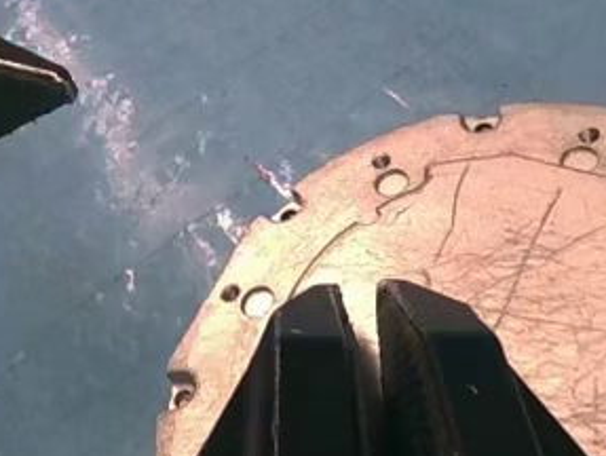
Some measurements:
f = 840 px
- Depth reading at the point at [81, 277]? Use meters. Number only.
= 0.197
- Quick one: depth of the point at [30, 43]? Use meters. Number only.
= 0.258
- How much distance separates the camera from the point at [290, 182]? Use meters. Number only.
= 0.195
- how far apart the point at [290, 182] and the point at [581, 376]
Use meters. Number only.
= 0.105
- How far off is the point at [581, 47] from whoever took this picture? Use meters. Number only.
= 0.191
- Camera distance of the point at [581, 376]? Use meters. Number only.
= 0.100
